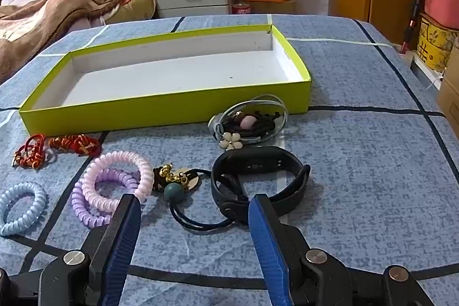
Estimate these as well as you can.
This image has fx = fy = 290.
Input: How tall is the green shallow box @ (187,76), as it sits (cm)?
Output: 3.2 centimetres.
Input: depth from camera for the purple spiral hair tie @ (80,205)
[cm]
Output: 18.4 centimetres.
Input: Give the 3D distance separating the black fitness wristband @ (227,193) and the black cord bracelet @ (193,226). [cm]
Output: 2.9 centimetres.
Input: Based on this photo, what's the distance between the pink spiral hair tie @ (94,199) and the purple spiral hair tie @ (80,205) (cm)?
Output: 1.6 centimetres.
